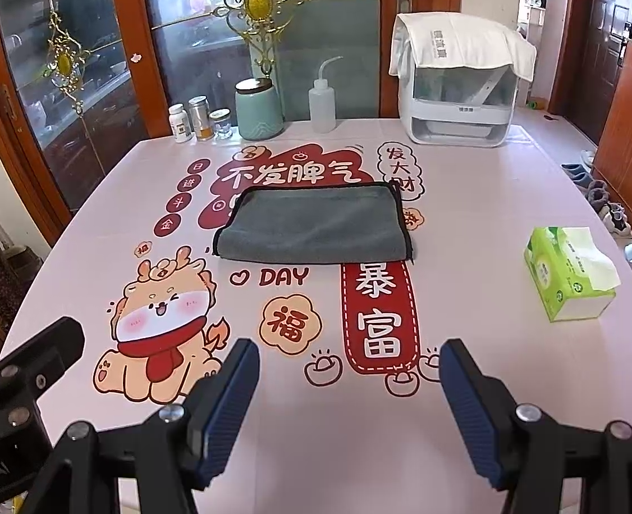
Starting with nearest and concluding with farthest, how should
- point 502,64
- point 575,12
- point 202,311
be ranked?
point 202,311, point 502,64, point 575,12

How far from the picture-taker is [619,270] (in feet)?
1.390

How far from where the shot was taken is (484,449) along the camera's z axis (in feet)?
0.243

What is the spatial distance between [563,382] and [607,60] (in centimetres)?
312.3

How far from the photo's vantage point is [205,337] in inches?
17.14

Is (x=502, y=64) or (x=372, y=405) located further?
(x=502, y=64)

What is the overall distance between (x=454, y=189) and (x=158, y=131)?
839 mm

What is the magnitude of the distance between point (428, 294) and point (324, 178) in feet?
1.072

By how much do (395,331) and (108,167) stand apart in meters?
1.158

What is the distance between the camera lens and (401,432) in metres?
0.328

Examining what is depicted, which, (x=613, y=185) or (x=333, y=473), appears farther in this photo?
(x=613, y=185)

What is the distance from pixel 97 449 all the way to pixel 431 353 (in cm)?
38.4

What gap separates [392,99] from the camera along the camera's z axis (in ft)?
2.706

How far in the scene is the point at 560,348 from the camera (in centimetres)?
36.0

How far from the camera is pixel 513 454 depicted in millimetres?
65

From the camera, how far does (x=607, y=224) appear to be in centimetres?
144.8

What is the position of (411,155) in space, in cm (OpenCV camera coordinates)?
(20.6, -22.2, 70.4)

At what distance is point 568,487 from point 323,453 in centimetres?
28.3

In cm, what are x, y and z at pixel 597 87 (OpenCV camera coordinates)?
(241.7, -149.7, 196.2)

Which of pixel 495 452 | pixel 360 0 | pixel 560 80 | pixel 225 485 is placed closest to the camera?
pixel 495 452

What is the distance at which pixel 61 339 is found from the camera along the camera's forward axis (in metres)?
0.105

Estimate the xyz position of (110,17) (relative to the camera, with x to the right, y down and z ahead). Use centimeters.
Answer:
(-61.7, -68.0, 67.9)
